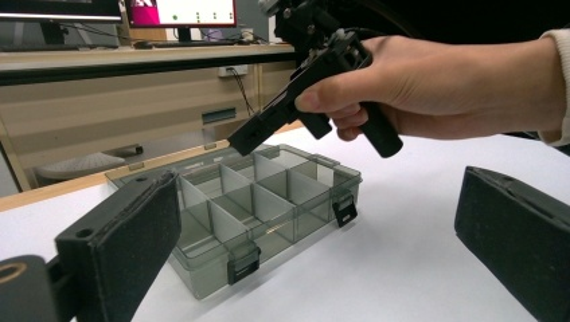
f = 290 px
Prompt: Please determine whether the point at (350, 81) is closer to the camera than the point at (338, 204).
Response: yes

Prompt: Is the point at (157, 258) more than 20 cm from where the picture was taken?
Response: no

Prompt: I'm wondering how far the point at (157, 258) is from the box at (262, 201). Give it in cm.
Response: 21.3 cm

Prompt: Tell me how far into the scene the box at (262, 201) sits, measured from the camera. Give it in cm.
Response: 29.1 cm

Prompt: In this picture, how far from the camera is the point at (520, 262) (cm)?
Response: 6.8 cm

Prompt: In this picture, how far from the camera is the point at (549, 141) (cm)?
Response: 21.5 cm

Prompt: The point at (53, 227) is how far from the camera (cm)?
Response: 29.9 cm

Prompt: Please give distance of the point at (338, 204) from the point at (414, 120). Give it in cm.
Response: 10.4 cm

